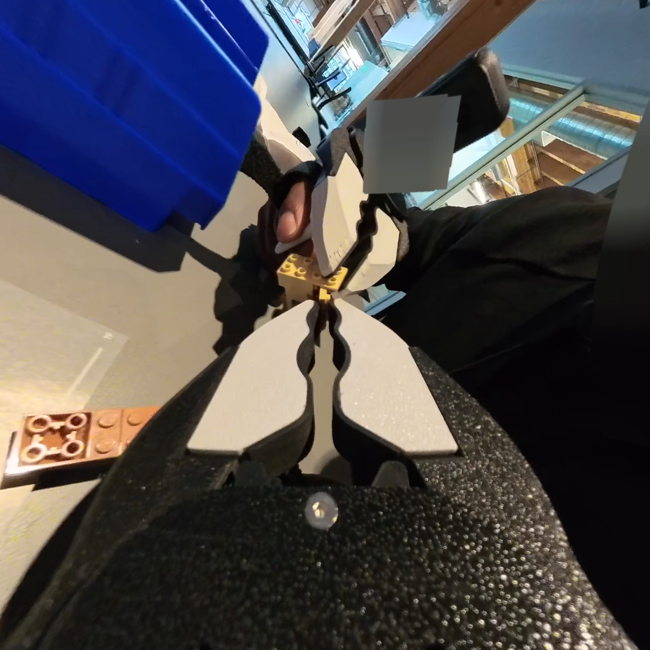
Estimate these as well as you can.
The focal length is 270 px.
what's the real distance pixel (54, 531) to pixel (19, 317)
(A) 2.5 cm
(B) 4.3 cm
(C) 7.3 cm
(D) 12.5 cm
C
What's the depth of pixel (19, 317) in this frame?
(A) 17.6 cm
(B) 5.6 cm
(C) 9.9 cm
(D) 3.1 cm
C
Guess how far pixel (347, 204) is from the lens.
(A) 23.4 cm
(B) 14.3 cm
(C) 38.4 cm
B
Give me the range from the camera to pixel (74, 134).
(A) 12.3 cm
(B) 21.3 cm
A
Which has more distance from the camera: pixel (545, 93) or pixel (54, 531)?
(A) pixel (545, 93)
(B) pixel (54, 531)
A
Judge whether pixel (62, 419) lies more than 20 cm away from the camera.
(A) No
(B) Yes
A
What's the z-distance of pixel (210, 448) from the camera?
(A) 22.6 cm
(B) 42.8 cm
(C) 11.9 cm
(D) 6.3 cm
D
